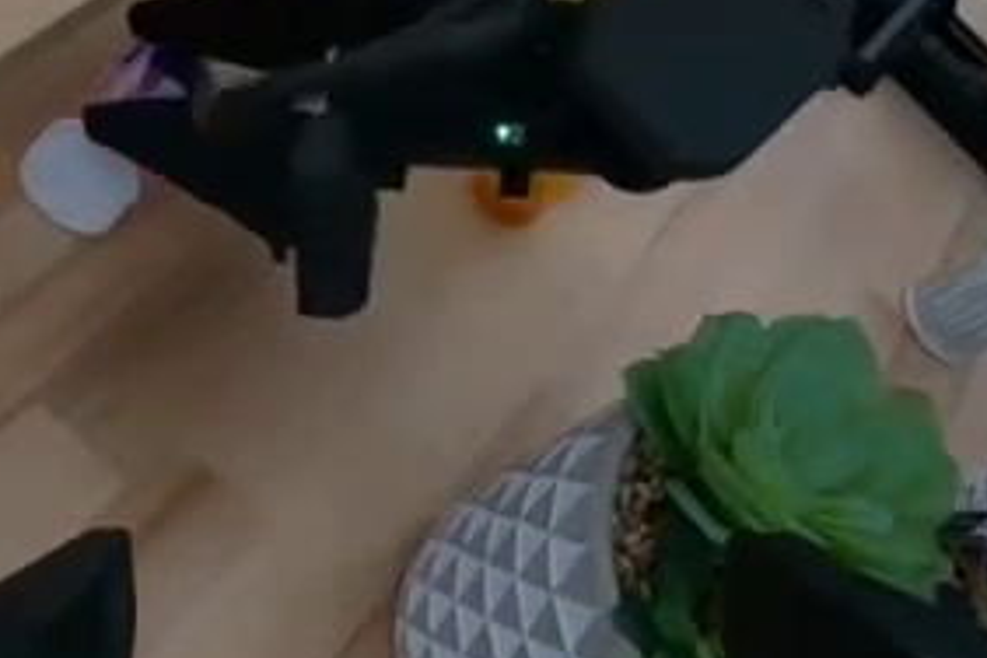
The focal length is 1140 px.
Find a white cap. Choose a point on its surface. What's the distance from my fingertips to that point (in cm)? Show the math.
Where the fingertips would meet: at (445, 594), depth ≈ 11.0 cm
White cap: at (78, 180), depth ≈ 41.8 cm
Ahead = object depth − fingertip depth = 41.8 − 11.0 = 30.8 cm
Right of the fingertips ≈ -10.7 cm
Down from the fingertips ≈ -9.9 cm
Total distance = √(ahead² + right² + down²) = √(30.8² + (-10.7)² + (-9.9)²) = 34.1 cm
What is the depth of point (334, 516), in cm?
41.7
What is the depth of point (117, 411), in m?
0.398
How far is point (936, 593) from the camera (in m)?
0.299
